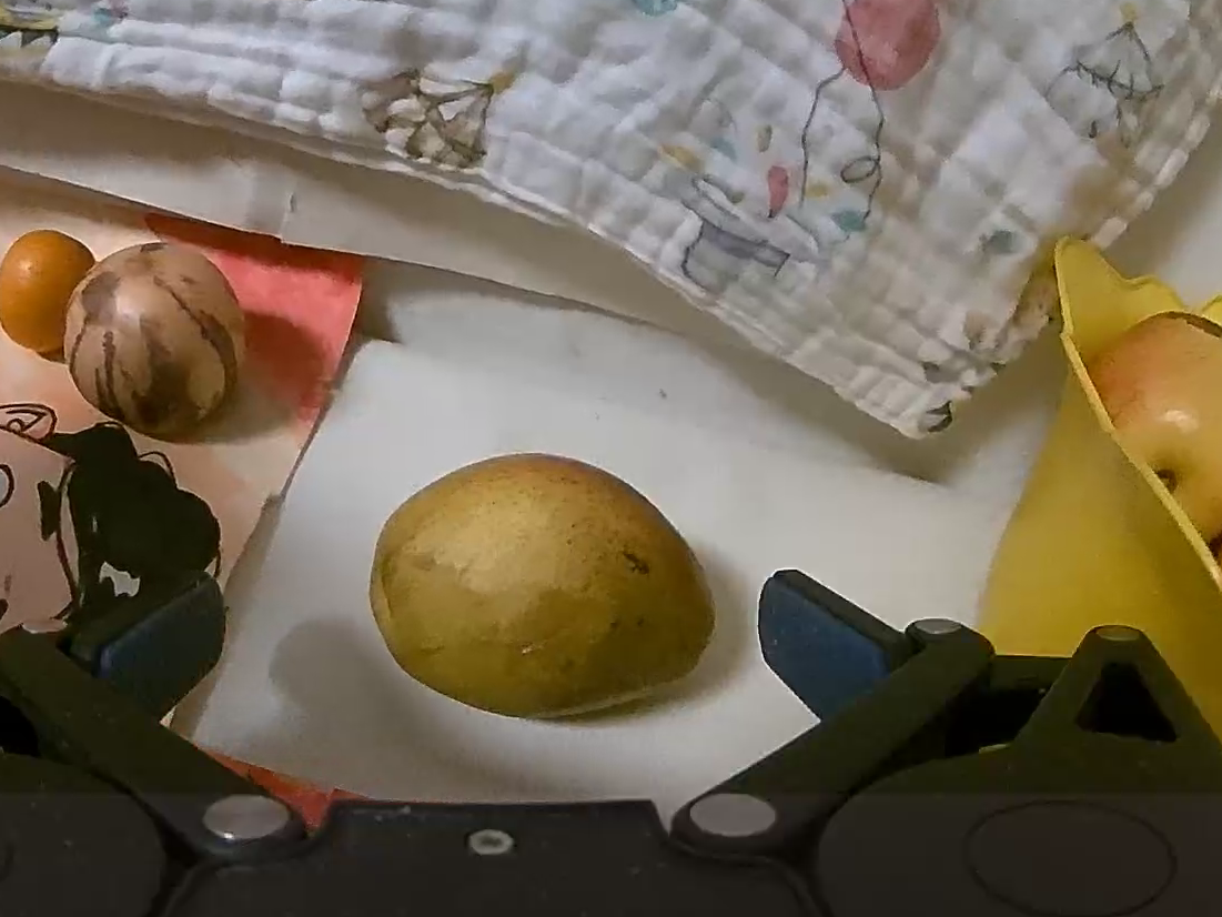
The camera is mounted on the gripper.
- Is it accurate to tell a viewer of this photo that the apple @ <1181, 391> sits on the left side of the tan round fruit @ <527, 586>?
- no
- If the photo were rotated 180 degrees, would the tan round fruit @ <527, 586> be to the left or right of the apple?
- right
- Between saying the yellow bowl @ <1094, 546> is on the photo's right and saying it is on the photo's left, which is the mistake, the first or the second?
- the second
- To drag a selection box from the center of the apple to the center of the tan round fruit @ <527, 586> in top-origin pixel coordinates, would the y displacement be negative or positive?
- positive
